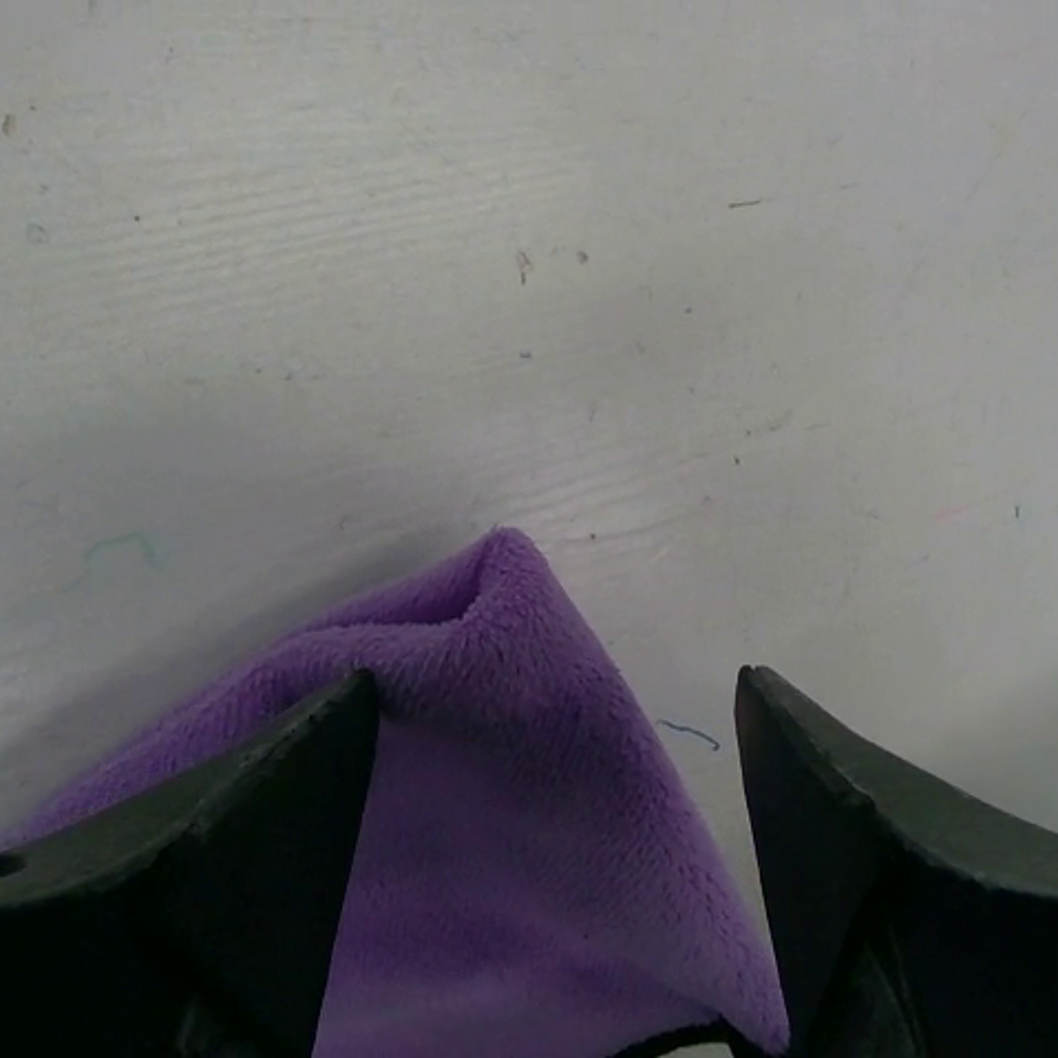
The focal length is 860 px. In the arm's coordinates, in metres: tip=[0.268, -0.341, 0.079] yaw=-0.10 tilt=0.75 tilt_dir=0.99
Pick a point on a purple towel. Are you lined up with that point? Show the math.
Purple towel: at (544, 906)
Where the gripper would land if it went straight down: (548, 670)
Gap right in the picture: about 0.007 m
Gap up in the picture: about -0.063 m
Picture right, in the arm's axes = (cos(yaw), sin(yaw)) = (cos(-0.10), sin(-0.10)) = (0.995, -0.100)
Picture up, in the arm's axes = (-sin(yaw), cos(yaw)) = (0.100, 0.995)
Move = gap right * picture right + gap up * picture up = 0.007 * (0.995, -0.100) + (-0.063) * (0.100, 0.995) = (0.001, -0.063) m
Goal = tip + move = (0.268, -0.341) + (0.001, -0.063) = (0.269, -0.404) m
Length of the move = sqrt(0.001^2 + (-0.063)^2) = 0.063 m
Lined up (within 0.02 m)? 0.063 >= 0.02, so no
